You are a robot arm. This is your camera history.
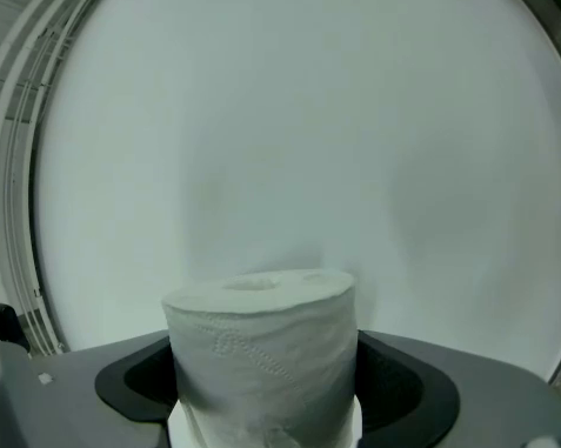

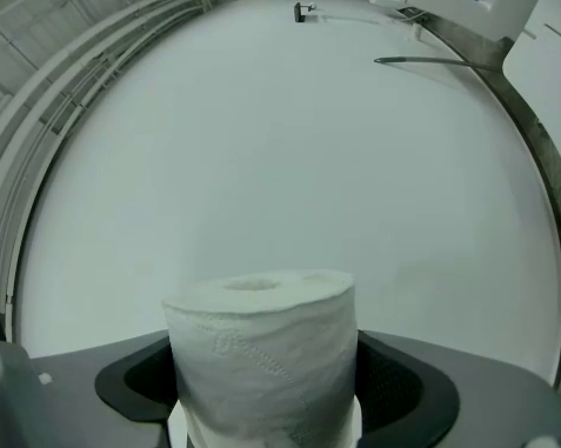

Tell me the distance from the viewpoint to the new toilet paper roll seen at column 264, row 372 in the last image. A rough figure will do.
Approximately 57 millimetres.
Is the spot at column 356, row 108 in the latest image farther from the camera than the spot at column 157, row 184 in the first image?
Yes.
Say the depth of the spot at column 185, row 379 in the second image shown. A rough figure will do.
Approximately 63 millimetres.
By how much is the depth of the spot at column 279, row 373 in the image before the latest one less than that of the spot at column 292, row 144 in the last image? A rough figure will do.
225 millimetres.
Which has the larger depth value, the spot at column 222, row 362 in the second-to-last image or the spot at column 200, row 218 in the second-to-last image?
The spot at column 200, row 218 in the second-to-last image.
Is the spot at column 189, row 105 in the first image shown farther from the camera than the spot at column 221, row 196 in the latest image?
No.
